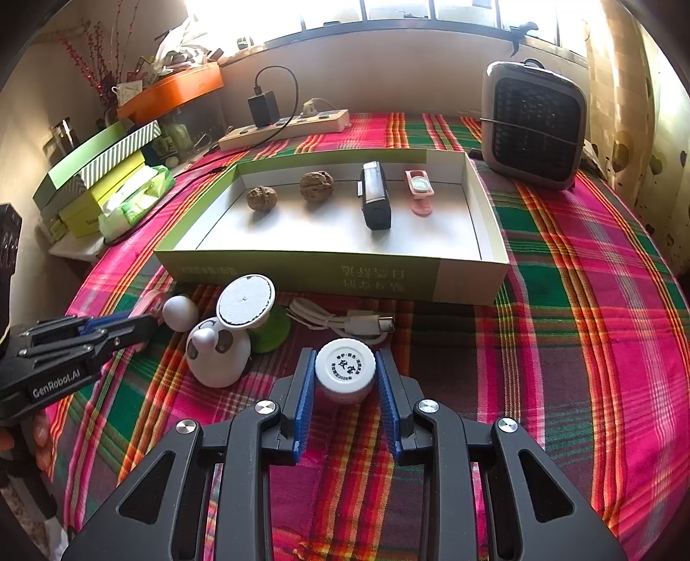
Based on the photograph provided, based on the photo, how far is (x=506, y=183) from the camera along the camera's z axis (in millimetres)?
225

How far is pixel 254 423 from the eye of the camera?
70 millimetres

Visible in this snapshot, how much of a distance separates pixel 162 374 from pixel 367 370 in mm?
138

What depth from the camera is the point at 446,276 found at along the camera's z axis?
129 mm

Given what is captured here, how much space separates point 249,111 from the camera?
52.7 cm

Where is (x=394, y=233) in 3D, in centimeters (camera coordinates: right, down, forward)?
(3.8, -4.2, 19.2)

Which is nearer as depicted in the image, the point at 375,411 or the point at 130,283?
the point at 375,411

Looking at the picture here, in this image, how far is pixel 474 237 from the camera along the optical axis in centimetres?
17.6

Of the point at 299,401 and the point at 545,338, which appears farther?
the point at 545,338

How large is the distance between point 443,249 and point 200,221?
212mm

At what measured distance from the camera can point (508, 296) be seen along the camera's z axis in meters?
0.143

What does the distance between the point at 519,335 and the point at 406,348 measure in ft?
0.224

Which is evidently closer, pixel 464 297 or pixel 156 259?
pixel 464 297

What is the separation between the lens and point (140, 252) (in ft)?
0.820

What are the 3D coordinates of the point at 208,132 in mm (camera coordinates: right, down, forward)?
(-332, -388, 512)

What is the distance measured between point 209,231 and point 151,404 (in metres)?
0.170

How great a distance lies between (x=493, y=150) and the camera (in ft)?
0.717
